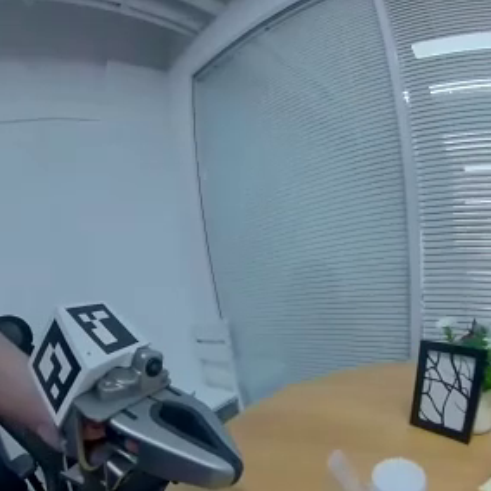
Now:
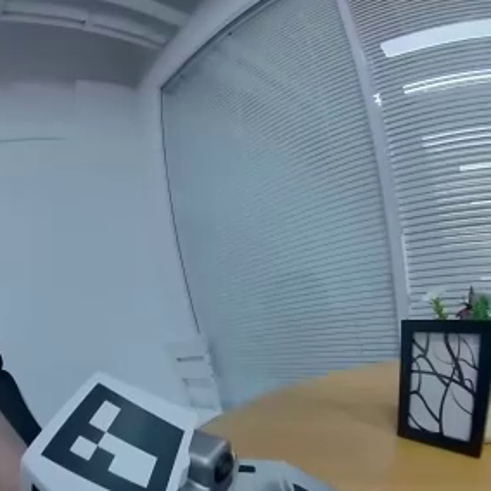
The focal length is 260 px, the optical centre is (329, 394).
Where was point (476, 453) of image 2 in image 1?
[466, 440]
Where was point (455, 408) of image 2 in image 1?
[454, 408]
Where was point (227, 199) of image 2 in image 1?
[258, 195]
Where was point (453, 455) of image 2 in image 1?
[449, 440]
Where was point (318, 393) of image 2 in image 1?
[344, 385]
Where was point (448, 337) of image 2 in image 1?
[453, 357]
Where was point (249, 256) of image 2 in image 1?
[277, 251]
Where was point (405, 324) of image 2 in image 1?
[422, 342]
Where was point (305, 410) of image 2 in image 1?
[334, 399]
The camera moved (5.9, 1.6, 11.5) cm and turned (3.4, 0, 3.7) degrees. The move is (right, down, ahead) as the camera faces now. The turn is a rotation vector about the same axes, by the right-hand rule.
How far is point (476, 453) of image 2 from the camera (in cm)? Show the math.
In image 1: (466, 440)
Lens distortion: too large to triangulate
Depth ≈ 27.7 cm
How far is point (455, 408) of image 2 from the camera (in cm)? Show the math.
In image 1: (454, 408)
Lens distortion: too large to triangulate
Depth ≈ 28.9 cm
